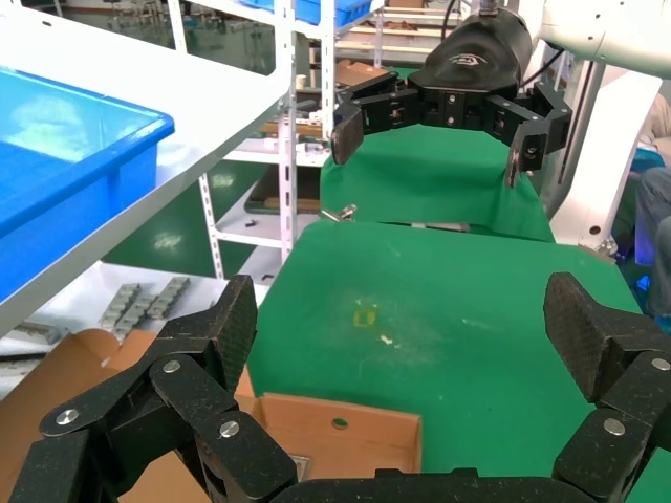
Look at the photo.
[request] Guess how far pixel (472, 74) is from the lens. Reply in plain English.
[reply] Looks like 0.311 meters.
[request] please estimate depth for pixel (144, 160)
Reply in plain English.
[reply] I'd say 0.395 meters.
[request] Taking pixel (67, 277) as the closer one, how much farther is pixel (59, 359)? Reply in plain English.
[reply] Something like 0.168 meters.
